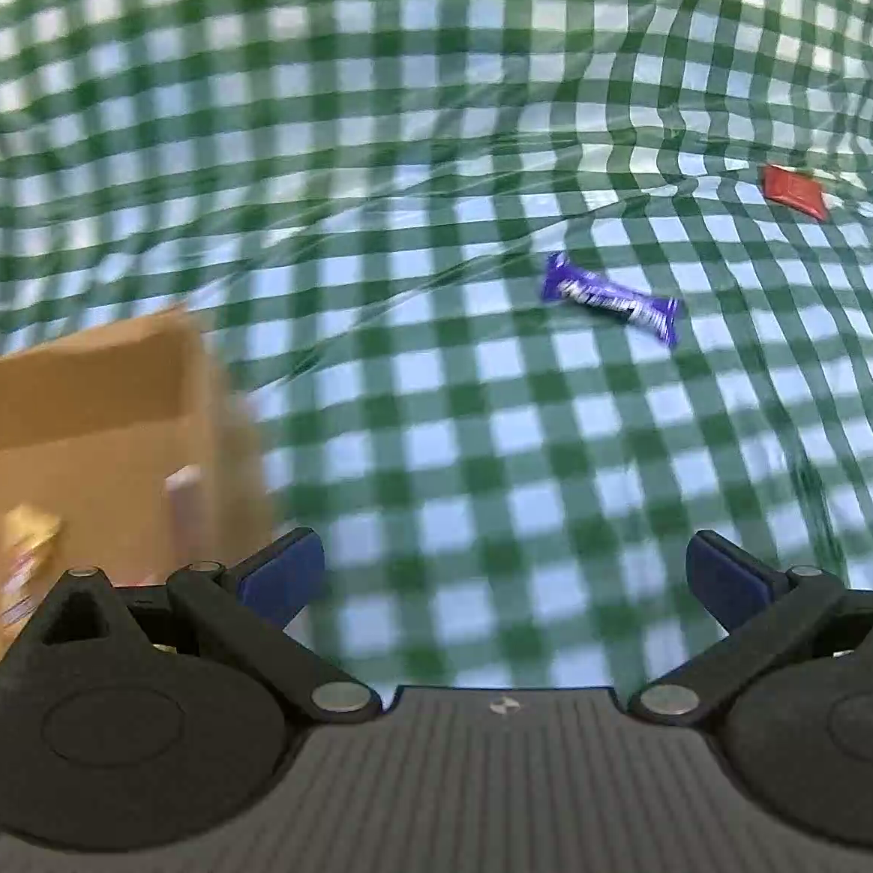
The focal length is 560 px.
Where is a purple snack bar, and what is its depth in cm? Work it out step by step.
Pixel: (609, 300)
Endpoints: (544, 273), (675, 322)
Size in the image = sqrt((675 - 544)^2 + (322 - 273)^2) = 140 px
Actual size: about 11.1 cm
Distance from the camera = focal length * actual size / size in the image = 560 * 11.1 / 140 = 44.4 cm
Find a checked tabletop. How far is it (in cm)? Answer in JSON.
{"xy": [525, 439], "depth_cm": 38.1}
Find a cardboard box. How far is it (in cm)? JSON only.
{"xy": [75, 409], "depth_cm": 29.4}
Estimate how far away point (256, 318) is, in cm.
41.0
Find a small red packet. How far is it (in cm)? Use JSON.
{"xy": [795, 191], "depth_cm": 52.7}
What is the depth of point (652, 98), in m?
0.502
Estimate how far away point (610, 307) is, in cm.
42.4
